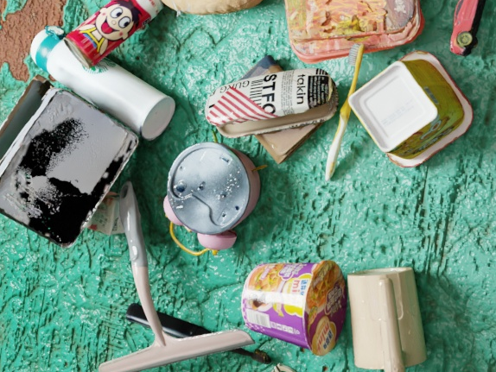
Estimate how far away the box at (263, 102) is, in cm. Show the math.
Edge pixels: (204, 116), (336, 89)
True size parallel to the image plane ≈ 16.7 cm
Size in pixels = √((336 − 204)² + (116 − 89)²) = 135 px
Focal length ≈ 790 px
Depth = focal length × true size / size in pixels = 790 × 16.7 / 135 = 97.7 cm
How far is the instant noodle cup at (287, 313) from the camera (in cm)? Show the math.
Edge pixels: (241, 307), (345, 307)
True size parallel to the image plane ≈ 12.6 cm
Size in pixels = 345 − 241 = 104 px
Depth = focal length × true size / size in pixels = 790 × 12.6 / 104 = 95.7 cm
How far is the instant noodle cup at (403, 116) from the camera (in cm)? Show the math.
Edge pixels: (372, 139), (452, 80)
True size parallel to the image plane ≈ 11.3 cm
Size in pixels = √((452 − 372)² + (139 − 80)²) = 99 px
Depth = focal length × true size / size in pixels = 790 × 11.3 / 99 = 90.2 cm
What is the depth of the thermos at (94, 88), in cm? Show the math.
Edge pixels: (32, 39), (168, 123)
True size parallel to the image plane ≈ 22.1 cm
Size in pixels = √((168 − 32)² + (123 − 39)²) = 160 px
Depth = focal length × true size / size in pixels = 790 × 22.1 / 160 = 109.1 cm
